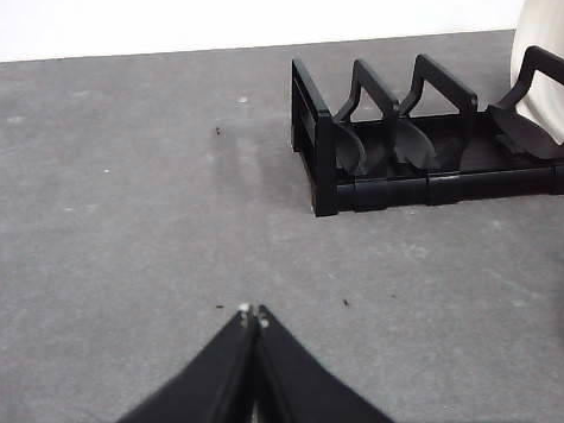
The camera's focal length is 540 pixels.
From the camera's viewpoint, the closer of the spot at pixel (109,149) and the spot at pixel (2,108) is the spot at pixel (109,149).
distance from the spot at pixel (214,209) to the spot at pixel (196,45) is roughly 16.7 inches
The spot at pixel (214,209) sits 15.7 inches from the camera.
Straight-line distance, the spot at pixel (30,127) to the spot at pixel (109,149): 4.3 inches.
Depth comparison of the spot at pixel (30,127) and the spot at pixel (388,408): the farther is the spot at pixel (30,127).
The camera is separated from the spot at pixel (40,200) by 16.3 inches.
